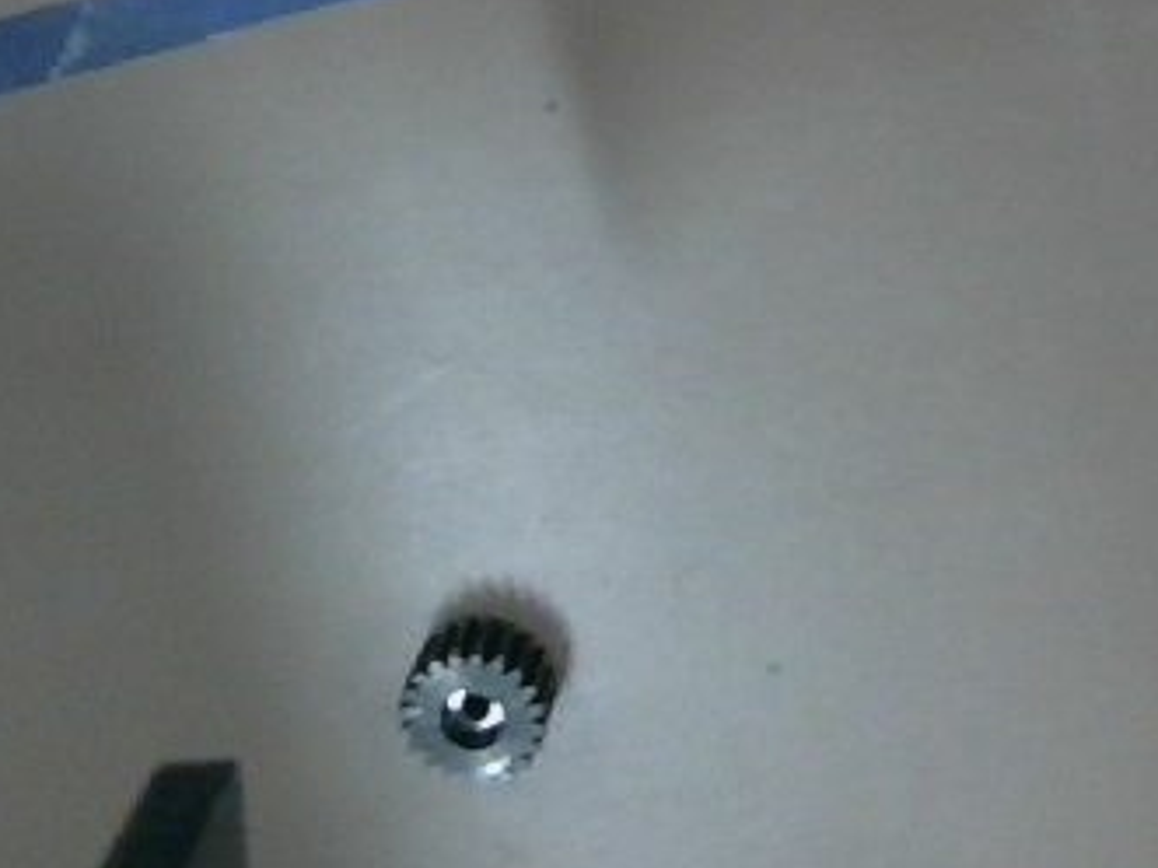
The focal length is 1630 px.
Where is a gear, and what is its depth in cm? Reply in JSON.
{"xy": [477, 694], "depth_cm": 23.8}
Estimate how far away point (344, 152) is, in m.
0.226
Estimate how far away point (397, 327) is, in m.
0.231
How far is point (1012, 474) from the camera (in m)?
0.227
